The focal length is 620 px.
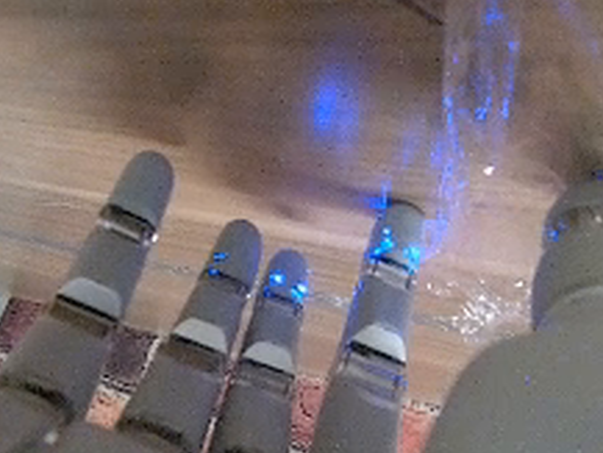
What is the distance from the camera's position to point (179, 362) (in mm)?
116

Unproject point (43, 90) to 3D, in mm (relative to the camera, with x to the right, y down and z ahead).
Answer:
(-74, -34, 183)

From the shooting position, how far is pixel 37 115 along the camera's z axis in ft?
0.66

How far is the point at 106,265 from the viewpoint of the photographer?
0.12 meters

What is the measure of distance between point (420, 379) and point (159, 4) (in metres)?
0.33

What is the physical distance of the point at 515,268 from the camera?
0.18 m

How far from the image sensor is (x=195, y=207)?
9.20 inches

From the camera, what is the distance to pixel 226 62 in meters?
0.14

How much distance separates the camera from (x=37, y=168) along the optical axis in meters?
0.25

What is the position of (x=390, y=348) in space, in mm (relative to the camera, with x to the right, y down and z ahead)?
(19, 25, 131)

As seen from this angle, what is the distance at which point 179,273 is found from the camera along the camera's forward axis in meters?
0.34

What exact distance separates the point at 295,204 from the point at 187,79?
0.06 metres

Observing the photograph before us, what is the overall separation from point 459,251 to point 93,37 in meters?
0.11

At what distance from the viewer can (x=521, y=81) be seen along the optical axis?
0.12m

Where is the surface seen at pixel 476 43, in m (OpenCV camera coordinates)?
(0.031, -0.029, 0.113)
